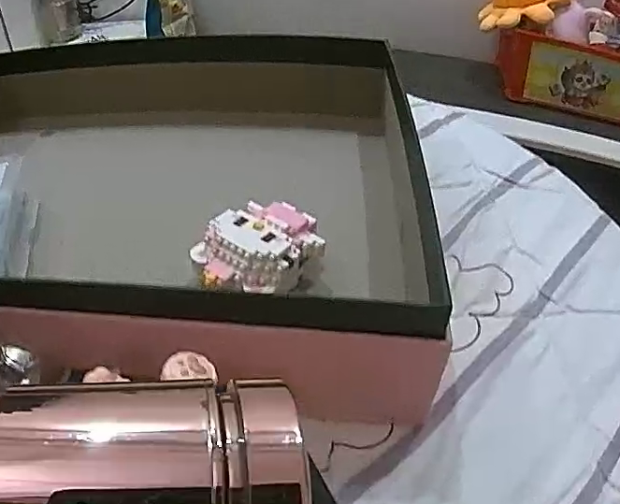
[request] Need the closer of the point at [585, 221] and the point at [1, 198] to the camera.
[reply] The point at [1, 198] is closer.
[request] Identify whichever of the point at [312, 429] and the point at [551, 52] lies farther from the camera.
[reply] The more distant is the point at [551, 52].
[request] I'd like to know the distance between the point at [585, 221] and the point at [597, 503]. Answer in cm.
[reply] Roughly 17.3 centimetres in a straight line.
